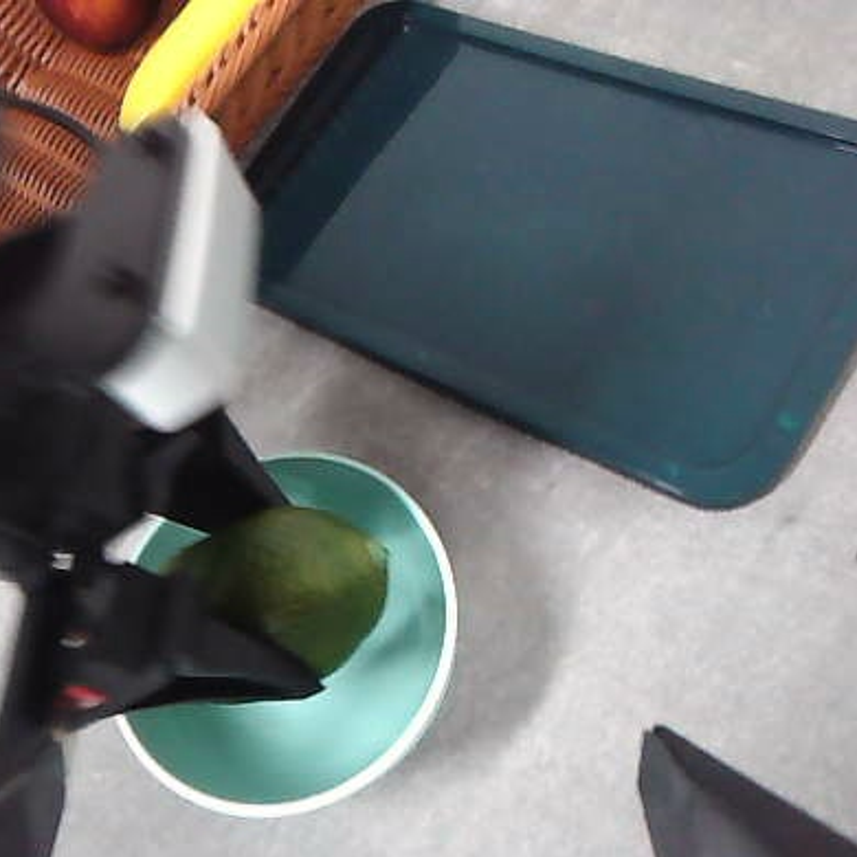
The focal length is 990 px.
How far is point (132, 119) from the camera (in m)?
0.44
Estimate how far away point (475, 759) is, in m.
0.34
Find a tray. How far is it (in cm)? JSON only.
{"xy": [596, 242], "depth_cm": 39.4}
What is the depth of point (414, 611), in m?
0.35
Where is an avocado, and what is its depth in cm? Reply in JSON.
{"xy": [284, 583], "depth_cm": 26.2}
